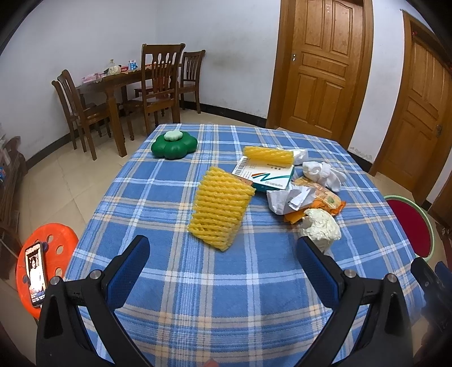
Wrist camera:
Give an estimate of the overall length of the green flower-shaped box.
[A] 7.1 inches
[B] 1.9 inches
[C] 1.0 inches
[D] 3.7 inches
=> [D]
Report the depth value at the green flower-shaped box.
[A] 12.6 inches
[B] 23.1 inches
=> [A]
